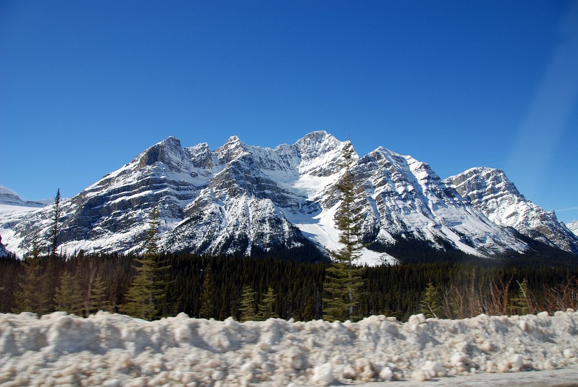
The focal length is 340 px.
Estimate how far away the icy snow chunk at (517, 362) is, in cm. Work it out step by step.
Endpoints: (516, 353), (516, 371)
Actual size: about 22.4 cm
Size in pixels = 371 - 353 = 18 px
Distance from the camera = focal length * actual size / size in pixels = 340 * 22.4 / 18 = 423.1 cm
